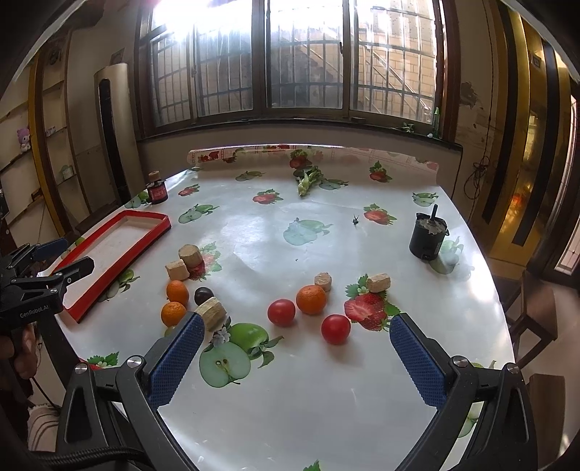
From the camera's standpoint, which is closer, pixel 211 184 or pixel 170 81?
pixel 211 184

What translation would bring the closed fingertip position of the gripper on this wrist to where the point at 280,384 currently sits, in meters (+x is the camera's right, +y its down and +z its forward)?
(-0.017, 0.100, 0.068)

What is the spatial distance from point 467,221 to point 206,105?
7.601ft

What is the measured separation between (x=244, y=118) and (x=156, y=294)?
162.3 centimetres

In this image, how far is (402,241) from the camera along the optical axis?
0.39 m

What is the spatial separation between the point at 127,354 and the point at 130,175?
212.3 centimetres

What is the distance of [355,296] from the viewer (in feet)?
0.95

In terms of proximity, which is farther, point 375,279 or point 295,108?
point 295,108

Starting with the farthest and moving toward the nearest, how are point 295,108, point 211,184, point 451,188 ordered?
point 295,108 > point 451,188 > point 211,184

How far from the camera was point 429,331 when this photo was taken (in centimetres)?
23.3

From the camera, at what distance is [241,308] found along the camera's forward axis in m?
0.28

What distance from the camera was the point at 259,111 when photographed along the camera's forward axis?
56.06 inches

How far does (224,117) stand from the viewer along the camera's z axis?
1516 millimetres

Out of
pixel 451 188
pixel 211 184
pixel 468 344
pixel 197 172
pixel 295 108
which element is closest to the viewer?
pixel 468 344

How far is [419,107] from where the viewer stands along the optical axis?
1144mm

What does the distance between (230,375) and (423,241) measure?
342 millimetres

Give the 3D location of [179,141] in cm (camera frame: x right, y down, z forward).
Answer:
(-103.5, -95.7, 161.7)

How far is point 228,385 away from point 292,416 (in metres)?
0.07

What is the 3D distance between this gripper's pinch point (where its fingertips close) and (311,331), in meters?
0.13

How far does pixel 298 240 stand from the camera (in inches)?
15.45

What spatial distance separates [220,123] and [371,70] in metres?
1.16

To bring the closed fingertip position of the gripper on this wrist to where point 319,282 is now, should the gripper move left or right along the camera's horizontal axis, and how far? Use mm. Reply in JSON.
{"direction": "right", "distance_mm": 30}

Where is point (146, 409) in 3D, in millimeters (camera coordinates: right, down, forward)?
(-42, 45, 40)

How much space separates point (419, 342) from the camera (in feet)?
0.25

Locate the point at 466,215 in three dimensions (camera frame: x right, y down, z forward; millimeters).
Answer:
(1189, -242, 1212)

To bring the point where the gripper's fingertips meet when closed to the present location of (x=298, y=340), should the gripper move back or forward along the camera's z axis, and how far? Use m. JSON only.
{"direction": "forward", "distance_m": 0.110}

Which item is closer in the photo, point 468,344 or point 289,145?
point 468,344
